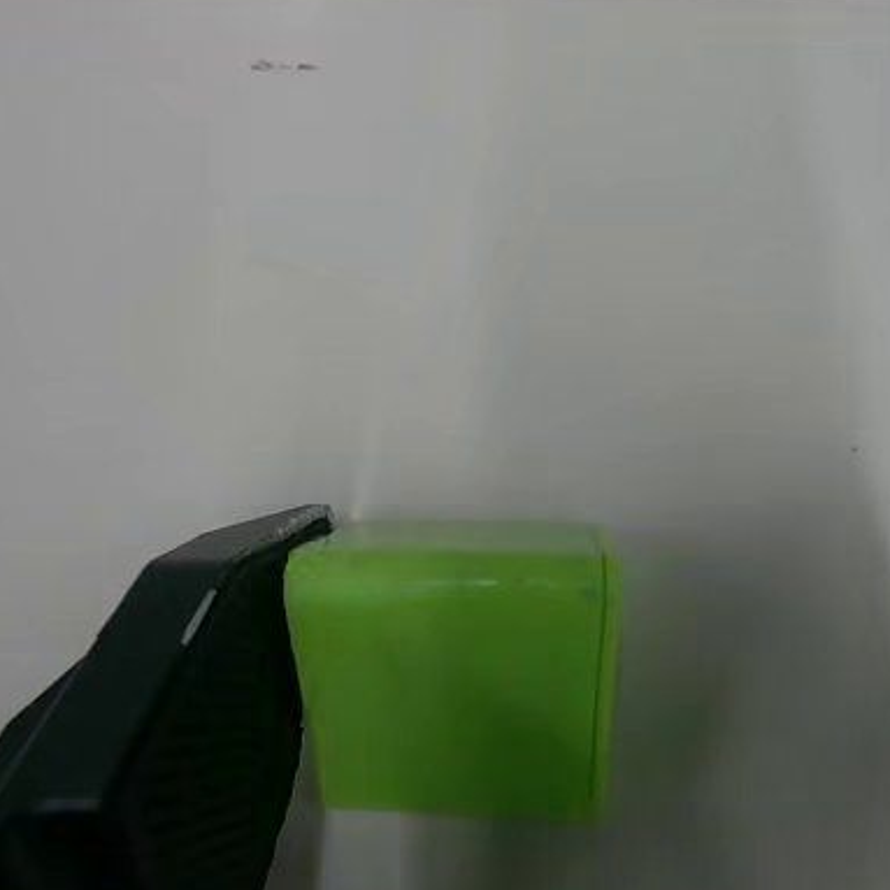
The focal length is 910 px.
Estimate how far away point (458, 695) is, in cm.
8.0
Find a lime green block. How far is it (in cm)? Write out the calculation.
Pixel: (451, 642)
Edges: (298, 670), (614, 670)
Size in the image = 614 − 298 = 316 px
True size ≈ 2.8 cm
Depth = focal length × true size ÷ size in the image = 910 × 2.8 ÷ 316 = 8.1 cm
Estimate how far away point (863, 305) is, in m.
0.135
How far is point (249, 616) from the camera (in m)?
0.078
